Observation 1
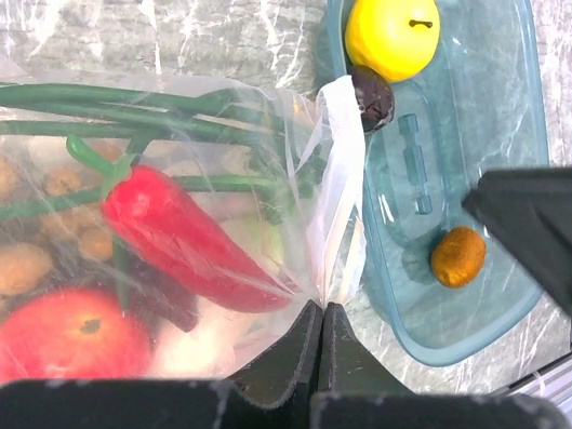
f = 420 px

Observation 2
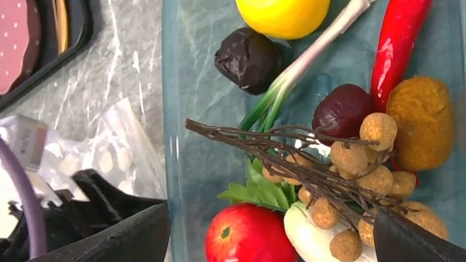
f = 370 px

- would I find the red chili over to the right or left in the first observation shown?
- left
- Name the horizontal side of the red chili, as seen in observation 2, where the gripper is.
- left
